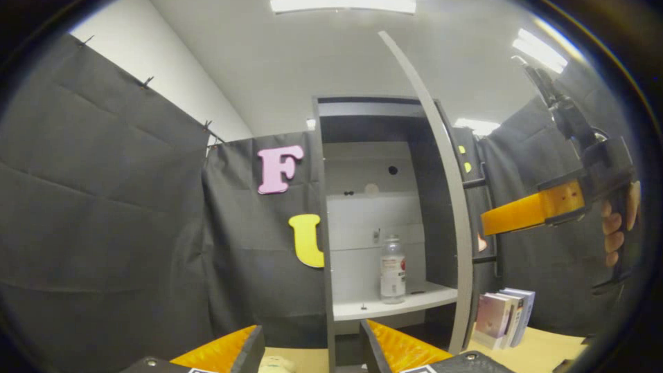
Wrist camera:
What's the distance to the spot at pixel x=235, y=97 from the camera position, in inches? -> 96.3in
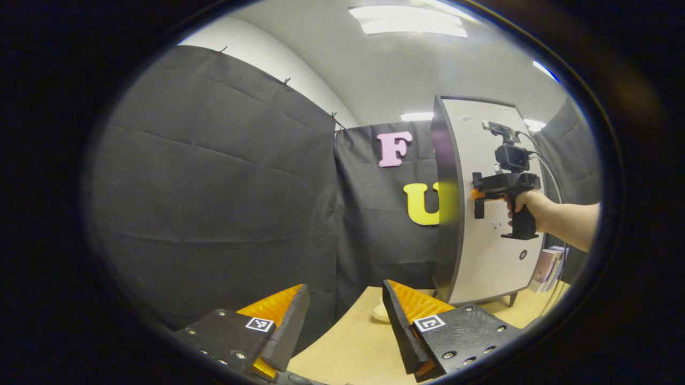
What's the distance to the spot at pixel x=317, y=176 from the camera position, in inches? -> 43.3in
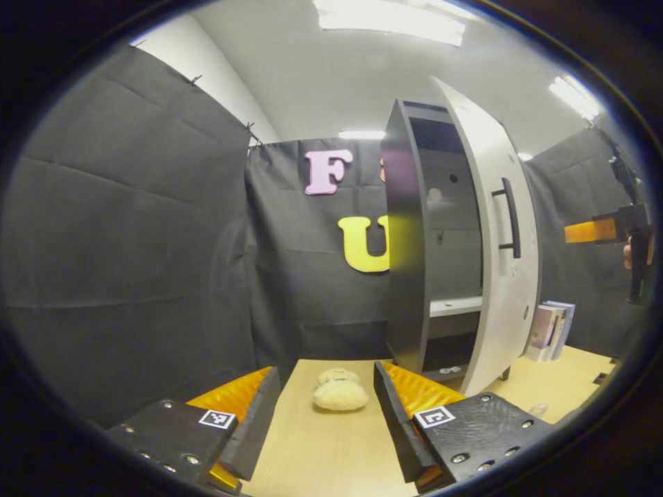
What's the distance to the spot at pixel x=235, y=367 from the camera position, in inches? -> 30.5in
